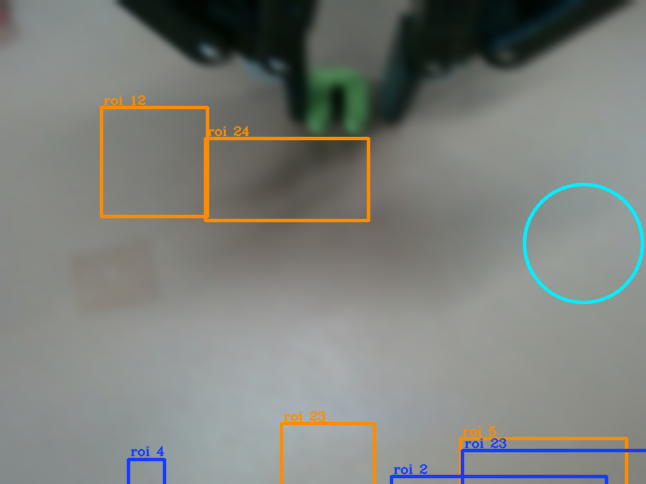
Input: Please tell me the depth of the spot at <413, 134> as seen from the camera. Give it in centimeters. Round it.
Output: 16 cm
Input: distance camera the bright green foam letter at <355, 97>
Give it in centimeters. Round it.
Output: 15 cm
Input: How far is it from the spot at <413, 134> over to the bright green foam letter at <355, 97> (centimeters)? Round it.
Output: 3 cm
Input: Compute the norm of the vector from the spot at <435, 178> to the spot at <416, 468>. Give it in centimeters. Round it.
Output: 11 cm
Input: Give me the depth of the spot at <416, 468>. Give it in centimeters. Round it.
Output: 13 cm
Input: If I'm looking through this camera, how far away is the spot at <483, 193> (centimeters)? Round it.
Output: 15 cm
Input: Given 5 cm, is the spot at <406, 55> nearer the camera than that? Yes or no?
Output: No
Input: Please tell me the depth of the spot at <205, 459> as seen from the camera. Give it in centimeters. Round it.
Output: 13 cm
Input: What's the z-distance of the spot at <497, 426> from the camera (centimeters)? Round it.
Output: 14 cm
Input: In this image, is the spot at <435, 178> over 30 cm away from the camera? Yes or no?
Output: No
